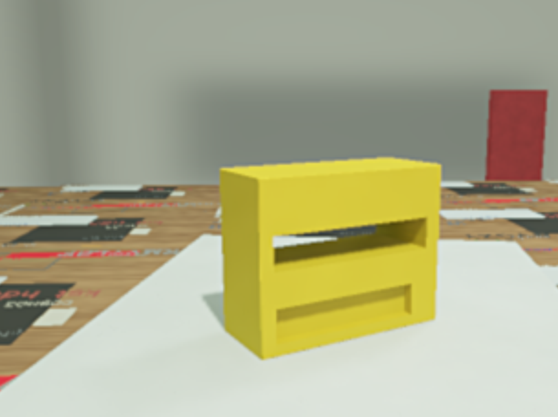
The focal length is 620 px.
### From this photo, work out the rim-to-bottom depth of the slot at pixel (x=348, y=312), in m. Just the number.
0.007

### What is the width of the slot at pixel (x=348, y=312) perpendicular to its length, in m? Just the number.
0.018

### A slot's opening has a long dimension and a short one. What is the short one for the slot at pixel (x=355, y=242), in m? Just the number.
0.018

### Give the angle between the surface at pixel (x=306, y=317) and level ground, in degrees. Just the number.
90

